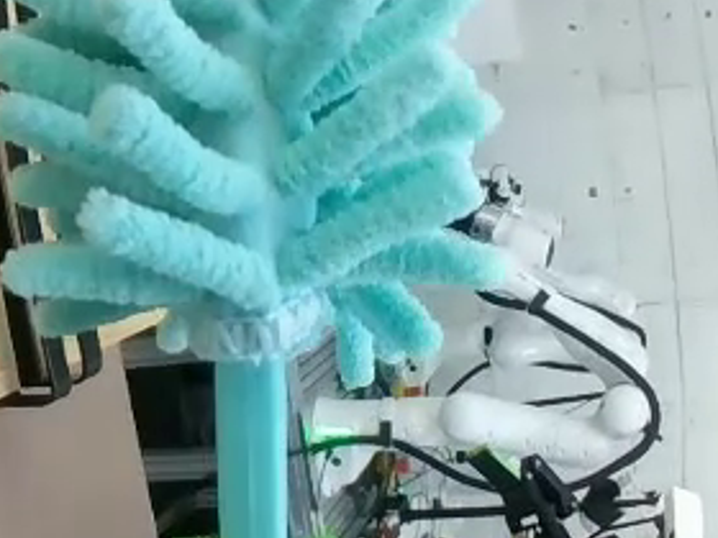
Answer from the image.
Along the camera's viewing axis, the surface at x=675, y=408 is three hundred thirty-seven centimetres out.
Between the surface at x=711, y=249 and the surface at x=380, y=467, the lens is nearest to the surface at x=380, y=467.
Measured point to point, the surface at x=380, y=467 and the surface at x=675, y=408 are one hundred fifty-three centimetres apart.
Comparing how far the surface at x=460, y=403 and the surface at x=534, y=485 are from the camera, the nearer is the surface at x=534, y=485.
Looking at the surface at x=670, y=444 and the surface at x=329, y=418, what sits nearer the lens is the surface at x=329, y=418.
The direct distance between the surface at x=460, y=403 and the surface at x=329, y=418 works out to thirty centimetres.
